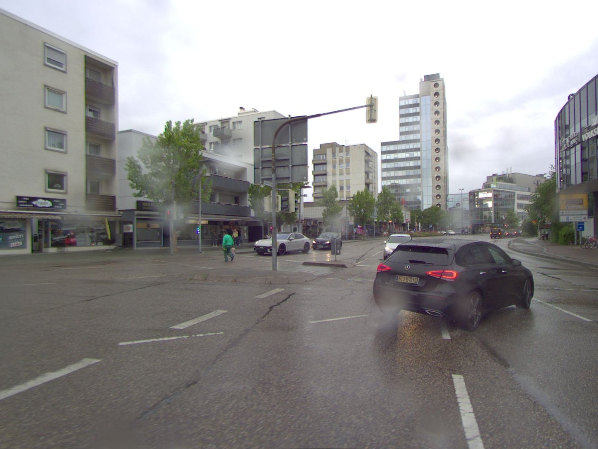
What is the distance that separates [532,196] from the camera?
46.9 meters

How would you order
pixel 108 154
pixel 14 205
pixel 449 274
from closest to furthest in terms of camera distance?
pixel 449 274, pixel 14 205, pixel 108 154

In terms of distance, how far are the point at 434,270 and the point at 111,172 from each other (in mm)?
30934

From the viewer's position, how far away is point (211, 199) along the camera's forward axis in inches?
1489

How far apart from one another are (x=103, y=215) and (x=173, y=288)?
22.7 metres

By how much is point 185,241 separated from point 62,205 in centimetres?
1045

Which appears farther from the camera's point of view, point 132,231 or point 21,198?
point 132,231

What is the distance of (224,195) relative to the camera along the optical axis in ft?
138

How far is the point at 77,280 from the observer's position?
34.0 feet

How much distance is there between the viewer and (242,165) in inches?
1733

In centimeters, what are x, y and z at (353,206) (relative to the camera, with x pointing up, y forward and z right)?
(320, 6662, 1009)

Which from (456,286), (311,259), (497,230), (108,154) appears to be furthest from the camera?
(497,230)

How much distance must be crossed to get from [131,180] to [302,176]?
18.2 metres

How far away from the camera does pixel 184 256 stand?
18.1 meters

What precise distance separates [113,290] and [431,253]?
7.06 m

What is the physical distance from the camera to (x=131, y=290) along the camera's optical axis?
8.97m

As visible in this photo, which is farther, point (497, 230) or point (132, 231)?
point (497, 230)

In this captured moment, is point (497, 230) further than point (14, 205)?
Yes

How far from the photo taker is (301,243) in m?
26.3

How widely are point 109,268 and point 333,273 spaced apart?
25.1 feet

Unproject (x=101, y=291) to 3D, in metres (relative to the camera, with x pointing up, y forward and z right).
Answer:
(-1.47, 8.74, -4.49)

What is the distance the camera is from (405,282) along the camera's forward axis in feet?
18.4

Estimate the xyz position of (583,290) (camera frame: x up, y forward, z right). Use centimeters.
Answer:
(-650, 3577, 2920)
